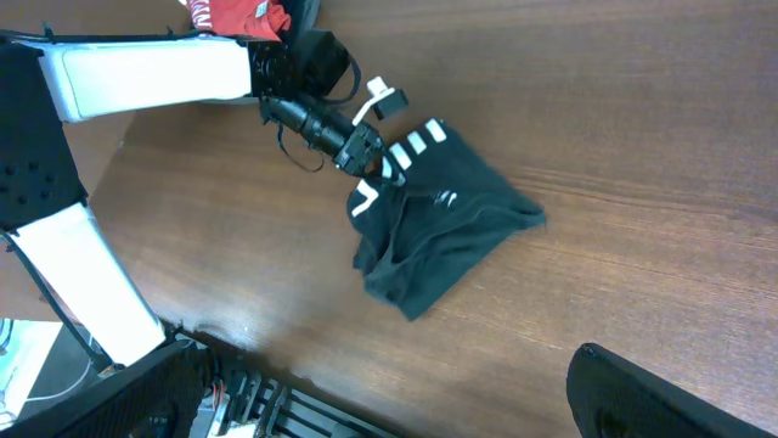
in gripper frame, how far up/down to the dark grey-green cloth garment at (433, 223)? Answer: down: 147 mm
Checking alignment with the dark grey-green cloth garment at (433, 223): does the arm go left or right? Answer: right
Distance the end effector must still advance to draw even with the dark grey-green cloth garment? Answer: 388 mm
